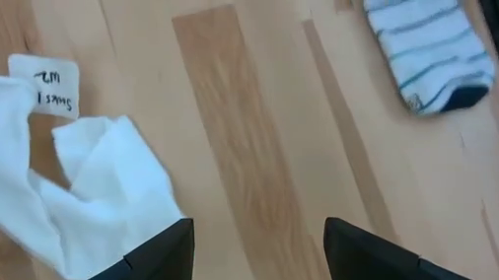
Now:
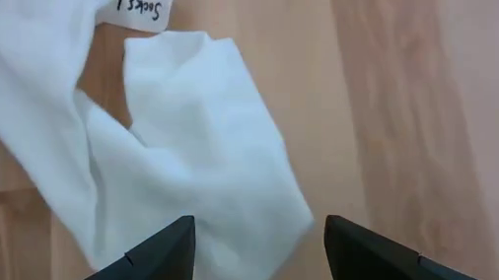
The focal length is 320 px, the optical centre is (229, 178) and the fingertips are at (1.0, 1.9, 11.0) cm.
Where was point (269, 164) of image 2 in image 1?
[162, 199]
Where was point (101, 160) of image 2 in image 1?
[57, 215]
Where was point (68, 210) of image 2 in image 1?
[42, 249]
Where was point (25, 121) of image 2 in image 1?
out of view
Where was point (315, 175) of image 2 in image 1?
[194, 196]
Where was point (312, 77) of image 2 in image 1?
[183, 130]
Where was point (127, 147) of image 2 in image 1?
[72, 204]
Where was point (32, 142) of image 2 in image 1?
[3, 213]
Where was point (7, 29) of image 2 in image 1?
out of view
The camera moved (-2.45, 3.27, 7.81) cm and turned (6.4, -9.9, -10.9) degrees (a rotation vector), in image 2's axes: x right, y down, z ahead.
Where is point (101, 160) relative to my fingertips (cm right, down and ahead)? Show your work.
In image 1: (57, 215)
Lens distortion: small
Corrected for the turn = (57, 215) rotated by (-6.4, 9.9, 10.9) degrees = (114, 221)
Parallax in y = 221 - 160 = 61 px
Pixels from centre = 221 - 178 = 43 px
Depth = (focal length * move down - pixels from centre * move ahead) / parallax = (320 * 3.27 - 43 * 7.81) / 61 = (1046.4 - 335.83) / 61 = 710.57 / 61 = 11.6 cm
Right of the camera = (x - centre x) * depth / focal length = (101 - 229) * 11.6 / 320 = -4.6 cm
Down from the camera = (y - centre y) * depth / focal length = (160 - 178) * 11.6 / 320 = -0.7 cm
From the fingertips = (right, down, depth) - fingertips = (-4.6, -0.7, 11.6) - (1.0, 1.9, 11.0) = (-5.6, -2.6, 0.6) cm
Between the fingers? no
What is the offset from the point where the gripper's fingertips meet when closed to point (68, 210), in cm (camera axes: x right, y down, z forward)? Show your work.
In image 1: (42, 249)
Lens distortion: small
Corrected for the turn = (42, 249) rotated by (-6.4, 9.9, 10.9) degrees = (94, 250)
Parallax in y = 250 - 210 = 40 px
Pixels from centre = 250 - 178 = 72 px
Depth = (focal length * move down - pixels from centre * move ahead) / parallax = (320 * 3.27 - 72 * 7.81) / 40 = (1046.4 - 562.32) / 40 = 484.08 / 40 = 12.1 cm
Right of the camera = (x - centre x) * depth / focal length = (68 - 229) * 12.1 / 320 = -6.1 cm
Down from the camera = (y - centre y) * depth / focal length = (210 - 178) * 12.1 / 320 = 1.2 cm
From the fingertips = (right, down, depth) - fingertips = (-6.1, 1.2, 12.1) - (1.0, 1.9, 11.0) = (-7.1, -0.7, 1.1) cm
Between the fingers? no
